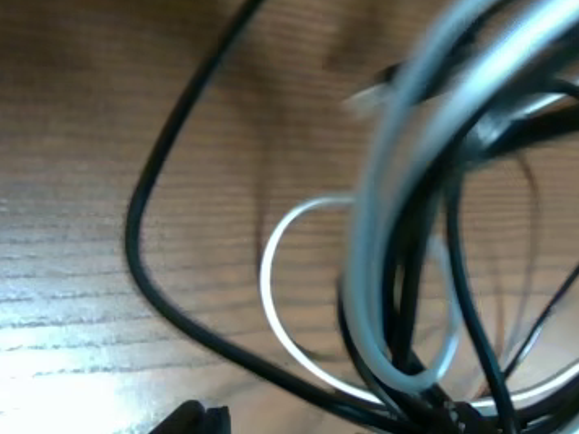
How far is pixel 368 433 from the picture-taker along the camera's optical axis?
24.4 centimetres

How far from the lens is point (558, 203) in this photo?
0.28 metres

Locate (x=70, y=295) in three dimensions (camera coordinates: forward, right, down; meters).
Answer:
(0.170, -0.069, 0.025)

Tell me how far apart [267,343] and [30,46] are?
12.8 cm

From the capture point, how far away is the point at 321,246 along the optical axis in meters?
0.21

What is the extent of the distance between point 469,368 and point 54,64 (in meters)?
0.23

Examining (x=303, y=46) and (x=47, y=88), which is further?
(x=303, y=46)

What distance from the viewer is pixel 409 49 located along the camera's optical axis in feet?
0.71

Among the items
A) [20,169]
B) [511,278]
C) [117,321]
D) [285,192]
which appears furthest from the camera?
[511,278]

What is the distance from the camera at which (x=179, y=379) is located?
0.632ft

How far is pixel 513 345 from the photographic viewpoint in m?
0.29

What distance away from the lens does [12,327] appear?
0.16m

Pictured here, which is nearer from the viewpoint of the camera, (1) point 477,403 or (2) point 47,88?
(2) point 47,88

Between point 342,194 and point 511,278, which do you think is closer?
point 342,194

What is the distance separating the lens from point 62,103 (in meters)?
0.16

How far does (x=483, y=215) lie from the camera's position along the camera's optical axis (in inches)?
10.08

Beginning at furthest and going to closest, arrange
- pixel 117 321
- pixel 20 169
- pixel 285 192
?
pixel 285 192 → pixel 117 321 → pixel 20 169

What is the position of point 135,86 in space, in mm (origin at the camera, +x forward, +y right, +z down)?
(169, -47, -40)

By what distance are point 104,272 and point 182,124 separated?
5.4 centimetres

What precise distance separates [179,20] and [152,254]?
2.98 inches

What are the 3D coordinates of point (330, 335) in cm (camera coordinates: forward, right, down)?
(22.3, 1.8, 5.1)

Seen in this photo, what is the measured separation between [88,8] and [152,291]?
8.9 cm

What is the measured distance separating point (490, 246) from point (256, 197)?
0.13 meters
